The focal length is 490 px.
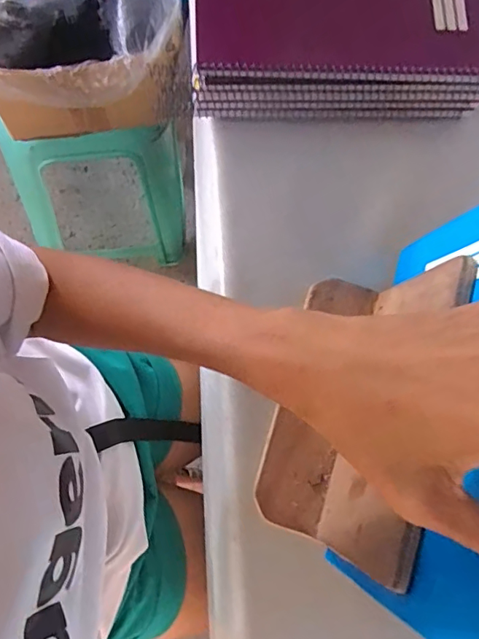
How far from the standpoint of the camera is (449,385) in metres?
0.205

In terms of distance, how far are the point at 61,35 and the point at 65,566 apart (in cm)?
61.7

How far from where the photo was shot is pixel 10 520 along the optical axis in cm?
21.3

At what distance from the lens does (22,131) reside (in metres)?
0.617

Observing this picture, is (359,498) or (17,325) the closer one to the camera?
(17,325)

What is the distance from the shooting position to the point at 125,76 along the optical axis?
20.69 inches

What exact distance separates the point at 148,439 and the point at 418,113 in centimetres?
40.7

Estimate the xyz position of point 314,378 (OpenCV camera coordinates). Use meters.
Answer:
(0.031, 0.026, 0.227)

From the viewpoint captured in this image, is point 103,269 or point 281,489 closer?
point 103,269

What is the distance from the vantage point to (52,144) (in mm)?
653

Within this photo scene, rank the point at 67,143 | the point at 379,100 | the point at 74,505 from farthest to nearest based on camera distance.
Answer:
the point at 67,143 → the point at 379,100 → the point at 74,505

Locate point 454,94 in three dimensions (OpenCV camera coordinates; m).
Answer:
(0.171, -0.187, 0.427)

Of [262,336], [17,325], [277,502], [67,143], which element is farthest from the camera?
[67,143]

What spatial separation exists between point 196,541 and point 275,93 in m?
0.466

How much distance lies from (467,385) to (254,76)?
289 millimetres

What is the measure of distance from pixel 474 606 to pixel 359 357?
12.8 cm

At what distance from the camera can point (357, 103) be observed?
426mm

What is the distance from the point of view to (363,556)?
0.315 m

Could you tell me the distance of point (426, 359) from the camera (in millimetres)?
214

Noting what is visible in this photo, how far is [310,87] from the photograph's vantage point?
39.9cm

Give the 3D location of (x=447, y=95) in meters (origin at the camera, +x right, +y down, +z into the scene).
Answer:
(0.166, -0.186, 0.427)

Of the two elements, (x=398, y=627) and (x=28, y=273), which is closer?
(x=28, y=273)

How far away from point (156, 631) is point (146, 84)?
24.04 inches
